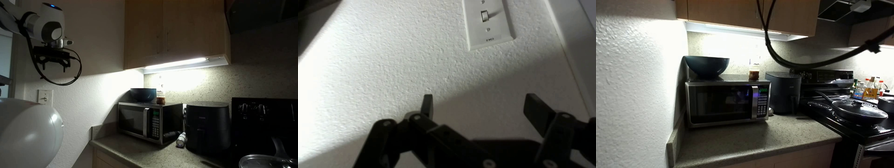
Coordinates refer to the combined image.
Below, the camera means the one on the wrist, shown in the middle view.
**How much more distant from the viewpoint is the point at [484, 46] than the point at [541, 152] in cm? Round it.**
about 20 cm

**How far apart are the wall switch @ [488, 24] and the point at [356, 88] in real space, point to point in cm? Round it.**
about 28 cm

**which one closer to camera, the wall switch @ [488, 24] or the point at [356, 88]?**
the wall switch @ [488, 24]

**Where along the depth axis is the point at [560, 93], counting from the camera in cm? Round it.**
about 22 cm

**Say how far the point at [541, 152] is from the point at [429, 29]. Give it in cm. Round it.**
about 30 cm

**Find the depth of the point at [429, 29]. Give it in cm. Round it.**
about 33 cm

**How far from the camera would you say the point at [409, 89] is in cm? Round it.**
about 29 cm

